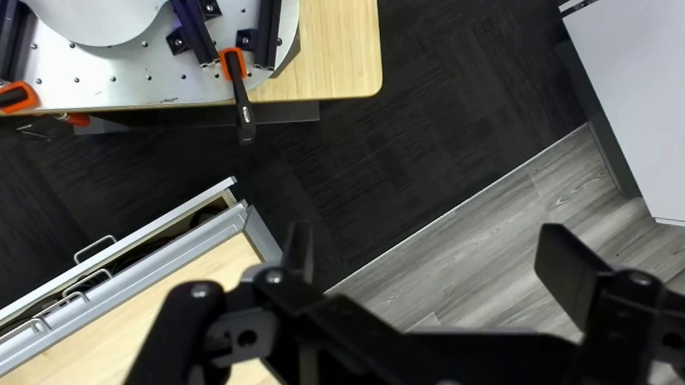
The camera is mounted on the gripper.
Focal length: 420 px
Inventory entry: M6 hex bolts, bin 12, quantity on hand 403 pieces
Operator: Depth estimate for pixel (x=573, y=56), please. Answer in m.
Robot: 1.45
Operator: What is the depth value of the open drawer at (x=151, y=228) (m)?
Robot: 1.06
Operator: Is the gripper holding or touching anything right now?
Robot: No, the gripper doesn't appear to be holding anything.
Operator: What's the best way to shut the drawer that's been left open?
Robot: Push its front gently and evenly
Operator: Pixel (x=623, y=186) and the spot at (x=339, y=58): which is further from the camera?
Robot: pixel (x=623, y=186)
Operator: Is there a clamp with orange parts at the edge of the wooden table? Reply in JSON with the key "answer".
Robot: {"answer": "yes"}
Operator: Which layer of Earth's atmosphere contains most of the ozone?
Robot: The stratosphere
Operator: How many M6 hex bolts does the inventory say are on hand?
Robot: 403 pieces
Operator: What distance separates pixel (x=578, y=115) from the camera (m)?
Robot: 1.54
